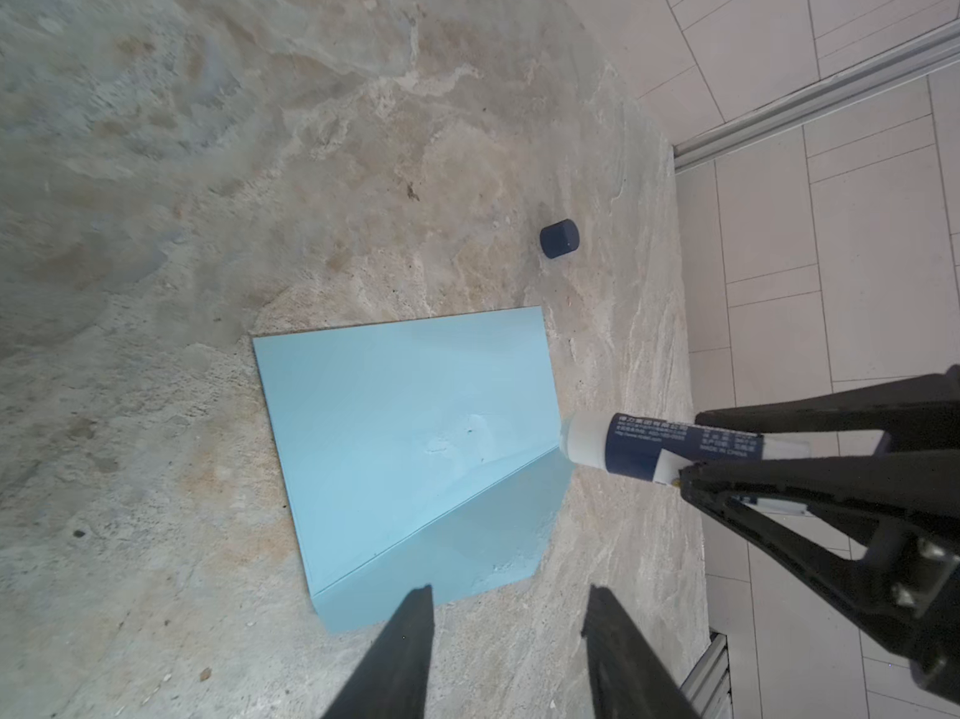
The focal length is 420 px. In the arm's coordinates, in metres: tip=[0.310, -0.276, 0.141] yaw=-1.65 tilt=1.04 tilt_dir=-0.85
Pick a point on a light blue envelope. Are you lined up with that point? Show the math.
Light blue envelope: pixel (413, 412)
Spot straight below the gripper: (265, 544)
Error right in the image ≈ 0.072 m
Error up in the image ≈ 0.058 m
Image right, in the arm's axes = (cos(yaw), sin(yaw)) = (cos(-1.65), sin(-1.65)) = (-0.079, -0.997)
Image up, in the arm's axes = (-sin(yaw), cos(yaw)) = (0.997, -0.079)
Move = error right × image right + error up × image up = 0.072 × (-0.079, -0.997) + 0.058 × (0.997, -0.079) = (0.052, -0.076) m
New position = tip + move = (0.310, -0.276) + (0.052, -0.076) = (0.362, -0.352) m
Distance to move = √(0.052² + (-0.076)²) = 0.092 m
Lined up (within 0.02 m)? 0.092 ≥ 0.02, so no
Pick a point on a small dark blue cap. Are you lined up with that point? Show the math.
Small dark blue cap: pixel (558, 235)
Spot straight below the gripper: (265, 544)
Error right in the image ≈ 0.195 m
Error up in the image ≈ 0.204 m
Image right, in the arm's axes = (cos(yaw), sin(yaw)) = (cos(-1.65), sin(-1.65)) = (-0.079, -0.997)
Image up, in the arm's axes = (-sin(yaw), cos(yaw)) = (0.997, -0.079)
Move = error right × image right + error up × image up = 0.195 × (-0.079, -0.997) + 0.204 × (0.997, -0.079) = (0.188, -0.211) m
New position = tip + move = (0.310, -0.276) + (0.188, -0.211) = (0.498, -0.487) m
Distance to move = √(0.188² + (-0.211)²) = 0.283 m
Lined up (within 0.02 m)? 0.283 ≥ 0.02, so no
